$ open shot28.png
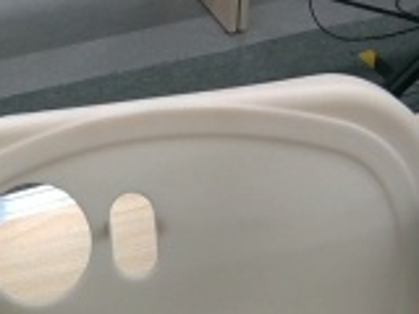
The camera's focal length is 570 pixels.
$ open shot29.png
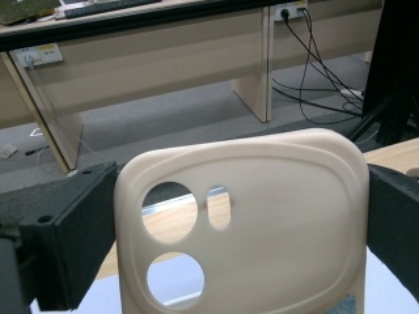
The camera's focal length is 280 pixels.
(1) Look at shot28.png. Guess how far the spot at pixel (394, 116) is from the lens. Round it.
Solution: Depth: 4 inches.
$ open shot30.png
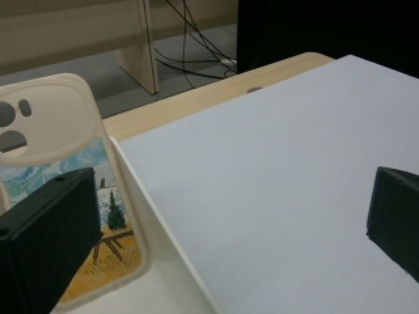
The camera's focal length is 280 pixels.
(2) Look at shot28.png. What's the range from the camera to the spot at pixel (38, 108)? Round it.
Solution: 57 inches or so.
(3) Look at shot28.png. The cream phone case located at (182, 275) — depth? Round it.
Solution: Somewhere near 4 inches.
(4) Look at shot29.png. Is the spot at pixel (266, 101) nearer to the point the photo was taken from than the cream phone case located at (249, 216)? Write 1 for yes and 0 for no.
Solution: 0
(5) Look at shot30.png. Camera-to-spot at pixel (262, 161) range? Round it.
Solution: Roughly 14 inches.
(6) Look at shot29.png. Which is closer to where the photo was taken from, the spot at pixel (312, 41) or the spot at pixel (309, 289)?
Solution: The spot at pixel (309, 289), it seems.
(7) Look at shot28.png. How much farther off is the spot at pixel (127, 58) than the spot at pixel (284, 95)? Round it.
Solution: About 61 inches.
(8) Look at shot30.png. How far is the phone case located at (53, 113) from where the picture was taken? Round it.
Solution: It's 8 inches away.
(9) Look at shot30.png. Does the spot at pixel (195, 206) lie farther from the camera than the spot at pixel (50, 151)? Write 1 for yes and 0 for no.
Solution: 1
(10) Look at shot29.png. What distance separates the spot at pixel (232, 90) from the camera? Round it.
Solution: The camera is 86 inches from the spot at pixel (232, 90).
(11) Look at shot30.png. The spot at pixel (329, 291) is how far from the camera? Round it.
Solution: 9 inches or so.
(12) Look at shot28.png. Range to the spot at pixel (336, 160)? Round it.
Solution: 4 inches.
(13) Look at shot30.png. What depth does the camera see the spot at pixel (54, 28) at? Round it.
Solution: Around 52 inches.
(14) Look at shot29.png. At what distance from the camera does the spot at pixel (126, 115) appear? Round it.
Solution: Maybe 81 inches.
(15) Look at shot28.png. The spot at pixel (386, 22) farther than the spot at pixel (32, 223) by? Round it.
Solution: About 55 inches further away.
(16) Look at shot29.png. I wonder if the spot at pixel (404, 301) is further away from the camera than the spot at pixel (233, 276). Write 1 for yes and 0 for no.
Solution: 1
